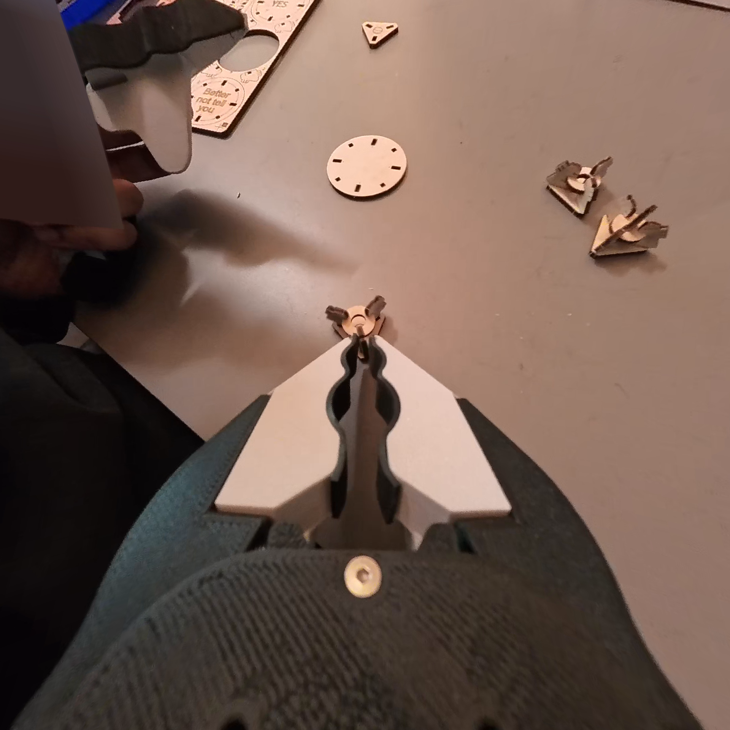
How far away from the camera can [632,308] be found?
16.0 cm

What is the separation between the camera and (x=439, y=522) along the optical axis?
6.5 centimetres

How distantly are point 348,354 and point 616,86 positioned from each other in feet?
0.883

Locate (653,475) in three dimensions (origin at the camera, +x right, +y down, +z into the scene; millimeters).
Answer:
(128, 49, 136)

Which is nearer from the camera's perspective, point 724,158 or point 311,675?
point 311,675

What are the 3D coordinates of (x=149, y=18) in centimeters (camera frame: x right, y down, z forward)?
(-9.4, -15.1, 13.4)

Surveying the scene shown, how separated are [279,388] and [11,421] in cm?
12.5

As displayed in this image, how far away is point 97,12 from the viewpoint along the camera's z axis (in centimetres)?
29.9

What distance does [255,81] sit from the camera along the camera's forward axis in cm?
24.0

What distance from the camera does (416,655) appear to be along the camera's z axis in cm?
4.2

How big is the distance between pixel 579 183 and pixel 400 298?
120 mm

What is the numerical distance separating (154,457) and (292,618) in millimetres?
153

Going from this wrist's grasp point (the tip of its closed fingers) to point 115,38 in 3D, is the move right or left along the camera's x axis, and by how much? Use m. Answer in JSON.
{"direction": "left", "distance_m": 0.115}

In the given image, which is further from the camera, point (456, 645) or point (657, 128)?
point (657, 128)

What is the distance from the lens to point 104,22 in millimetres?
293

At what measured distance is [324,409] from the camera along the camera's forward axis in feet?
0.294

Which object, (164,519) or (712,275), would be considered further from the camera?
(712,275)

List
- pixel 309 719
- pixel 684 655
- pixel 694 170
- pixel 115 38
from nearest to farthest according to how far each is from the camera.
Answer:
pixel 309 719 → pixel 684 655 → pixel 115 38 → pixel 694 170

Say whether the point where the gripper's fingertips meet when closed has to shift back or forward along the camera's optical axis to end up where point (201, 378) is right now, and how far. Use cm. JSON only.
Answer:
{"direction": "forward", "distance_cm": 1.9}

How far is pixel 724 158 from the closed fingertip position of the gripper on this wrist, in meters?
0.240

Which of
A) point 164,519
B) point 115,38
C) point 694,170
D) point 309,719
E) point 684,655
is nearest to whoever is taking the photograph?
point 309,719

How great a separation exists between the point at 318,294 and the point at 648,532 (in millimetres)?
193

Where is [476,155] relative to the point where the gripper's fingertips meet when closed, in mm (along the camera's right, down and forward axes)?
(74, -123, 48)

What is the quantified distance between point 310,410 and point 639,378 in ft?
0.528

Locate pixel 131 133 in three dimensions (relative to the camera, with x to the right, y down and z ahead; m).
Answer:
(-0.133, -0.132, 0.175)

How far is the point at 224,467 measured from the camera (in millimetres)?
72

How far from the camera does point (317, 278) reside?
0.606ft
